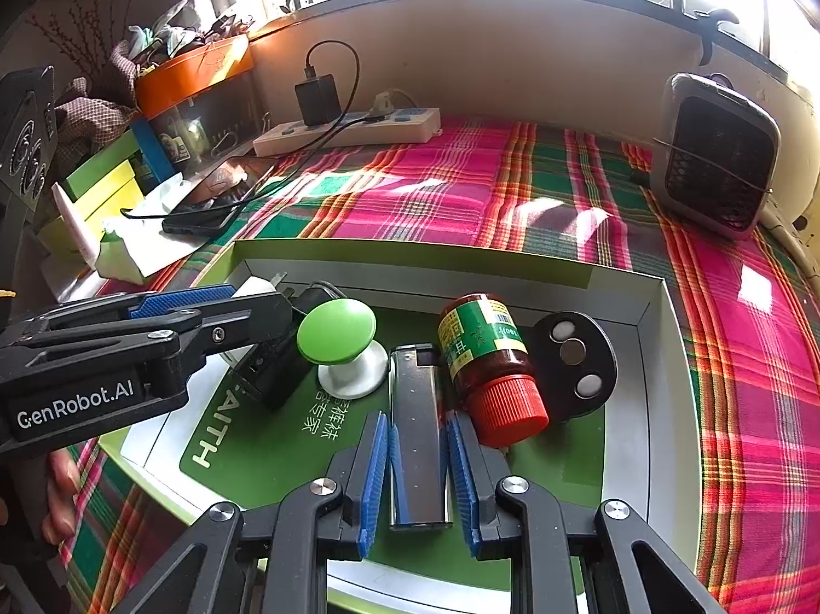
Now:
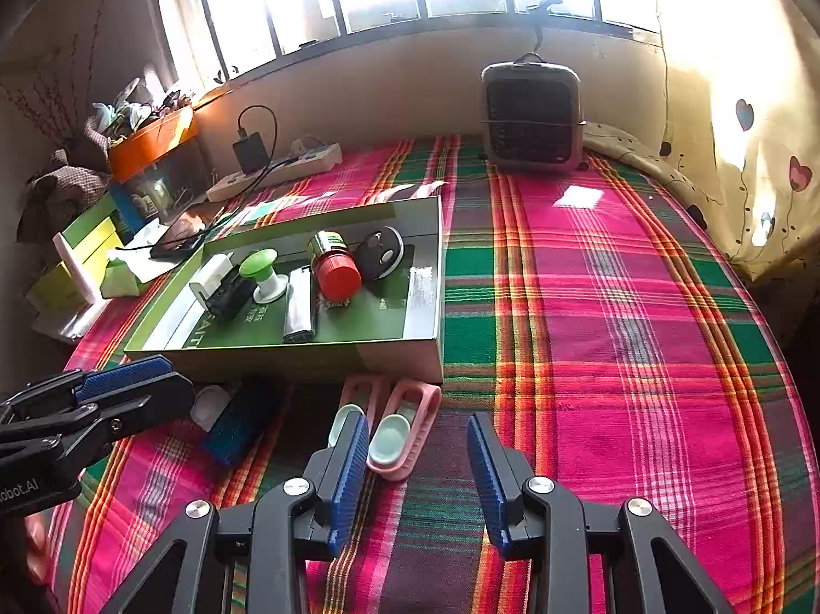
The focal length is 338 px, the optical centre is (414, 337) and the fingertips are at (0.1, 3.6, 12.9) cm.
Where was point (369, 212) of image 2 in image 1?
[542, 268]
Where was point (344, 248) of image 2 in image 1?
[524, 355]
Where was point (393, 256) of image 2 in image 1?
[602, 389]
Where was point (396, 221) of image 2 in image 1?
[584, 295]
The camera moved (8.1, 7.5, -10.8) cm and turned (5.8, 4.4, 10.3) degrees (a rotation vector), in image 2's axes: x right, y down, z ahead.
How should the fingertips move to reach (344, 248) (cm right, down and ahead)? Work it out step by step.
Match in image 1: (524, 355)
Lens distortion: small
With the camera's turn undone = (524, 355) rotated by (-5.8, -4.4, -10.3) degrees = (501, 371)
Parallax in x = 501 - 344 = 157 px
Pixels from centre = 501 - 414 = 87 px
Depth = (focal length · move right - pixels from centre · move ahead) / parallax = (338 · 8.1 - 87 · (-10.8)) / 157 = (2737.8 - (-939.6)) / 157 = 3677.4 / 157 = 23.4 cm
Right of the camera ≈ -5.1 cm
Down from the camera ≈ -6.4 cm
From the fingertips = (right, down, depth) - fingertips = (-5.1, -6.4, 23.4) - (0.1, 3.6, 12.9) = (-5.2, -10.0, 10.5) cm
Between the fingers? no
